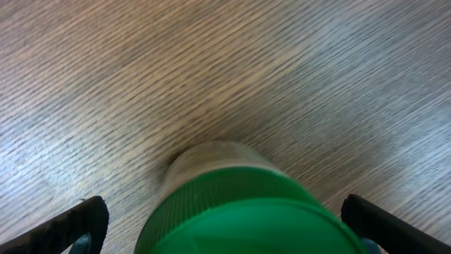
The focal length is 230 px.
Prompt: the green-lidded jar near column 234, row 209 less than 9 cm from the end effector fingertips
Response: Yes.

